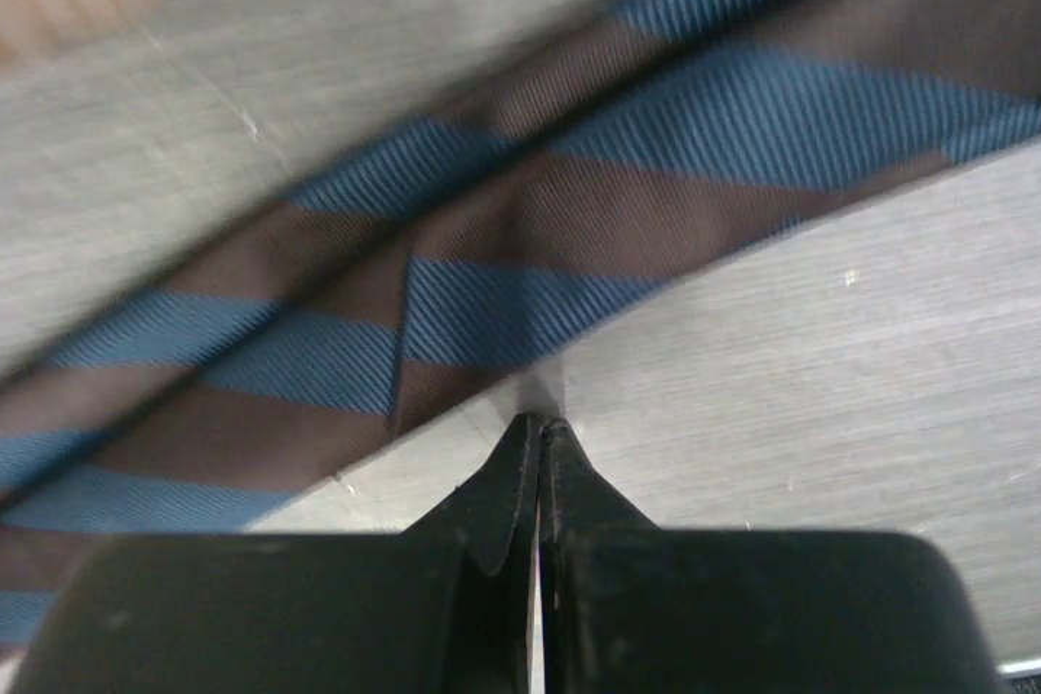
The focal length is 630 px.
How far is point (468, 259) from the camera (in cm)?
11.2
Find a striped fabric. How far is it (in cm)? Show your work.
Location: (495, 225)
Opposite edges: (443, 104), (562, 345)
Apparent size = √((562 − 443)² + (345 − 104)²) = 269 px
Actual size ≈ 4.8 cm
Distance from the camera = focal length × actual size ÷ apparent size = 630 × 4.8 ÷ 269 = 11.2 cm
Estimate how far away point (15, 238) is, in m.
0.109
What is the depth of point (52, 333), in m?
0.121
